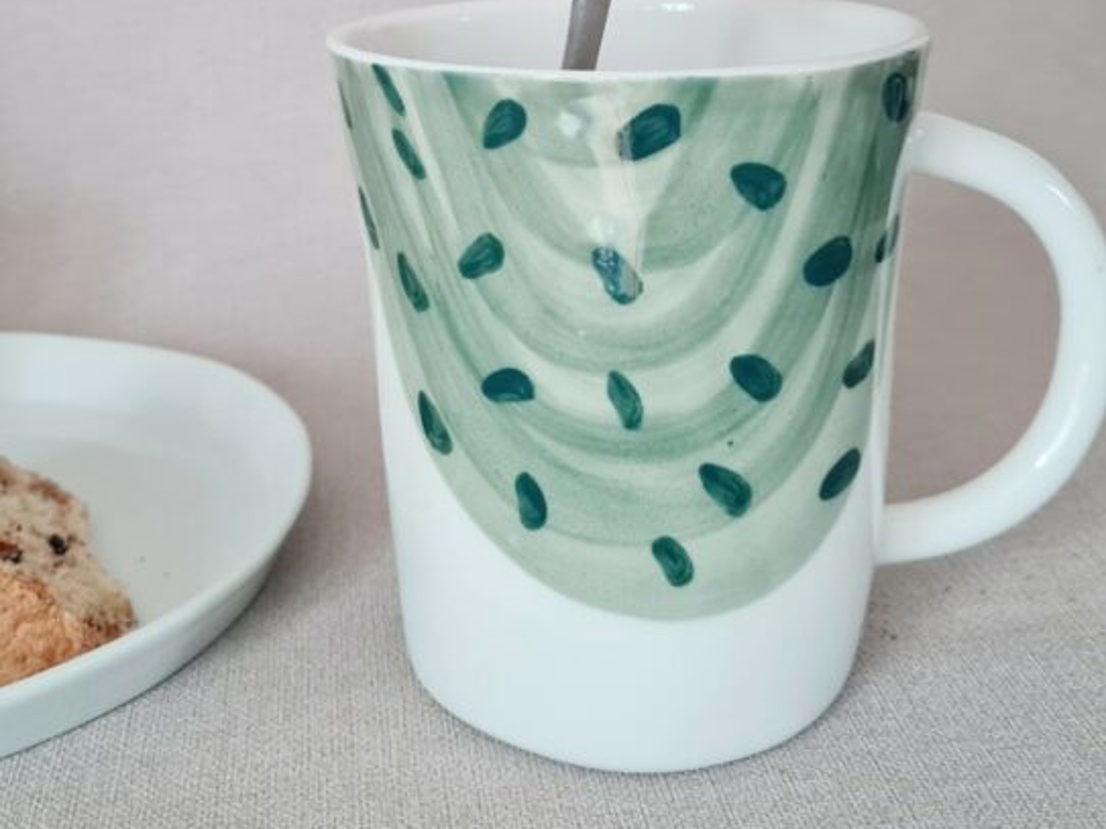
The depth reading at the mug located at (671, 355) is 34.1 centimetres.
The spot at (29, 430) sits 47.8 centimetres from the camera.
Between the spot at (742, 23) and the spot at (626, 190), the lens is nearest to the spot at (626, 190).
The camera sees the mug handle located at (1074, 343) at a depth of 37.1 centimetres.
